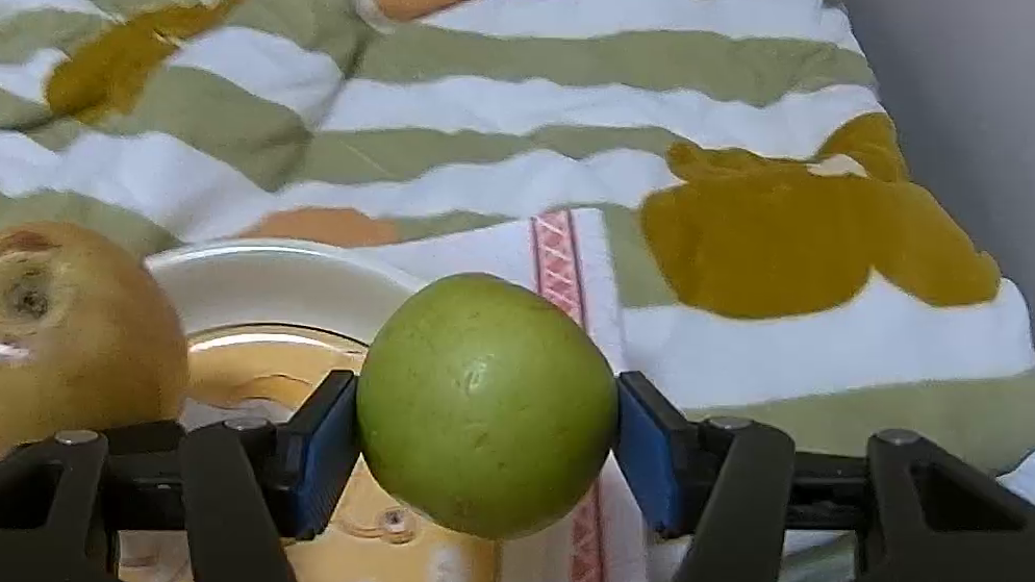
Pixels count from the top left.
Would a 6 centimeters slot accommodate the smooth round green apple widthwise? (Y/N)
Y
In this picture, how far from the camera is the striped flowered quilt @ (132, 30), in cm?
67.1 centimeters
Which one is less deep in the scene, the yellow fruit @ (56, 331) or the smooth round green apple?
the smooth round green apple
